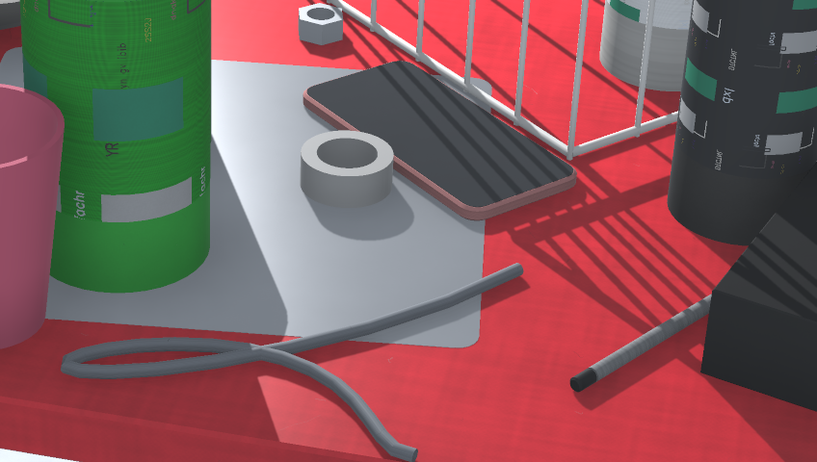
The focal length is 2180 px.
Operator: Check whether the distance from the camera to the nut at column 320, row 24 is below 57 centimeters. Yes or no?
Robot: No
Operator: Check whether the distance from the camera to the phone at column 442, row 140 is below 290 centimeters. Yes or no?
Robot: Yes
Operator: Check whether the distance from the camera to pixel column 683, row 96 is below 80 centimeters. Yes or no?
Robot: No
